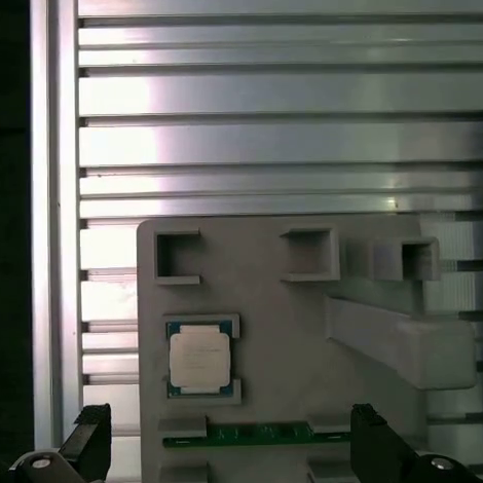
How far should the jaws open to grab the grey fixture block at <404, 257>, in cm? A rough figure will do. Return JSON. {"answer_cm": 3}
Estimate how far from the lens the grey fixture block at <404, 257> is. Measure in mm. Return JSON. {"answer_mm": 299}
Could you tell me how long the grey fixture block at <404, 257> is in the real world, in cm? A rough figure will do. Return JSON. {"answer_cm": 6}
